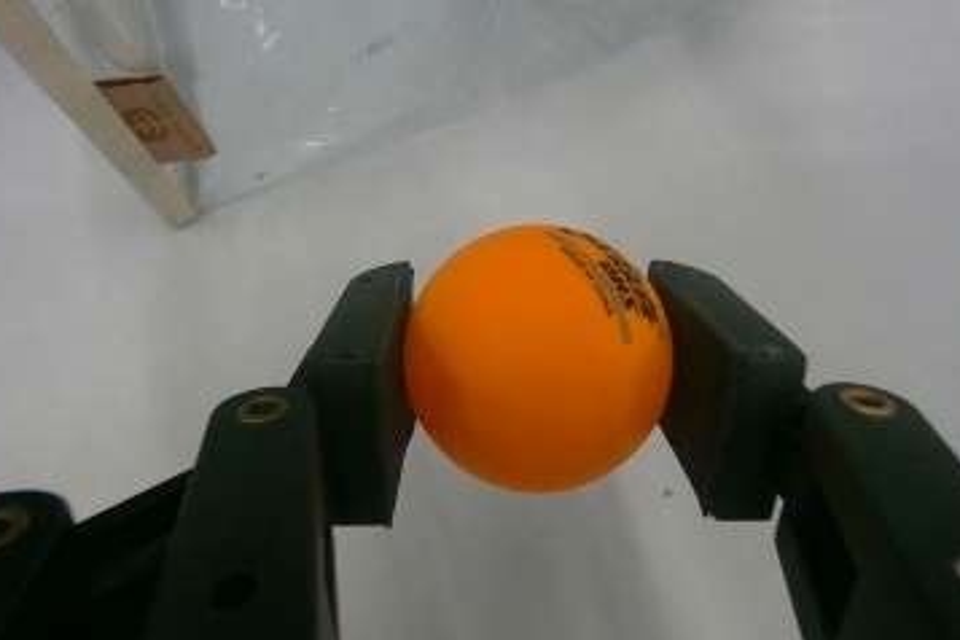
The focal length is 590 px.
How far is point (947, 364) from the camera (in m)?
0.16
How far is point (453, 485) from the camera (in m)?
0.17
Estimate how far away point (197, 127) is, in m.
0.16
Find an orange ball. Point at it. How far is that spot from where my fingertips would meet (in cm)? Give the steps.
Where the fingertips would meet: at (534, 356), depth ≈ 11.2 cm
Orange ball: at (539, 356), depth ≈ 8.2 cm
Ahead = object depth - fingertip depth = 8.2 - 11.2 = -3.0 cm
Right of the fingertips ≈ -0.2 cm
Down from the fingertips ≈ -0.2 cm
Straight-line distance = √(ahead² + right² + down²) = √((-3.0)² + (-0.2)² + (-0.2)²) = 3.0 cm
